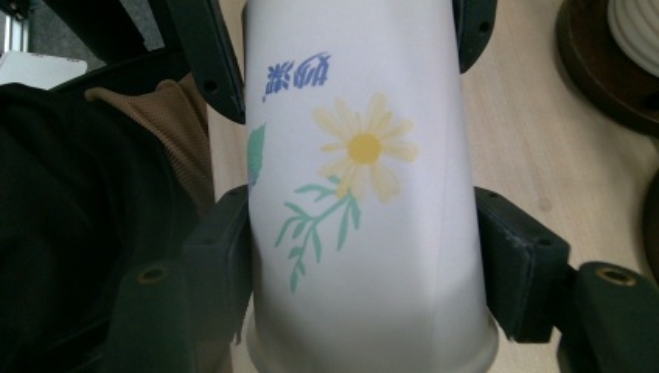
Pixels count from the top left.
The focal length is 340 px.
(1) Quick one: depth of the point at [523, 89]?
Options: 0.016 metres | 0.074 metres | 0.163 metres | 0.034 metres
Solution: 0.163 metres
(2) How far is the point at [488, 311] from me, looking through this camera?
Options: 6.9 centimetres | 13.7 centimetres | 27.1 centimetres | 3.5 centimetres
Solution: 6.9 centimetres
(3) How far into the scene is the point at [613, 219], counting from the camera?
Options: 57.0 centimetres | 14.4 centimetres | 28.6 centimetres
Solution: 14.4 centimetres
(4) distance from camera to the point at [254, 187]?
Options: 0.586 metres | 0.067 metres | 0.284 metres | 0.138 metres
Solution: 0.067 metres
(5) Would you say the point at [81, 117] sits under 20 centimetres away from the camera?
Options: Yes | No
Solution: No
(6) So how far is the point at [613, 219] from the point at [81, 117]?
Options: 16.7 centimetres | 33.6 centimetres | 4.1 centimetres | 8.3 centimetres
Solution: 33.6 centimetres
